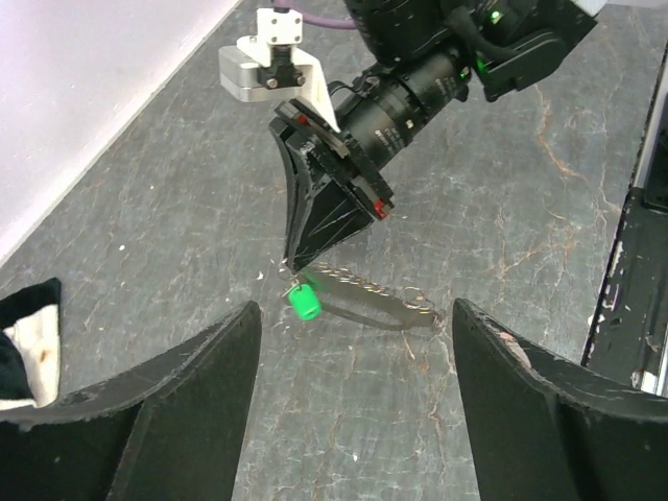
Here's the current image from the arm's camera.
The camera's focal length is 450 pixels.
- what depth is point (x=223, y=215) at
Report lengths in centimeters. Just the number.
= 59.2
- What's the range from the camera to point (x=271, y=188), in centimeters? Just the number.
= 60.0
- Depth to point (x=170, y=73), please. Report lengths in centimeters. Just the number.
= 77.2
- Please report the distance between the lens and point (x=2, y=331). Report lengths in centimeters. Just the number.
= 55.1
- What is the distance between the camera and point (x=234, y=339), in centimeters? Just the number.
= 12.1
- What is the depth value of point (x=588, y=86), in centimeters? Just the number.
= 58.1
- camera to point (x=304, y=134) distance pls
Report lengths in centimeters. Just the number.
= 30.6
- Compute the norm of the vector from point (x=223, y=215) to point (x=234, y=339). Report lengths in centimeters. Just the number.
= 49.0
